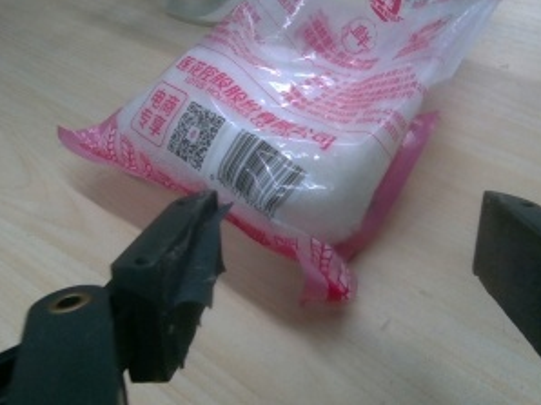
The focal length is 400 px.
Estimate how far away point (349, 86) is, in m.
0.175
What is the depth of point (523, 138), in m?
0.195
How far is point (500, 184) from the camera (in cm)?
18.0
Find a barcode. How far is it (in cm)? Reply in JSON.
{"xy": [260, 173], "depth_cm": 13.5}
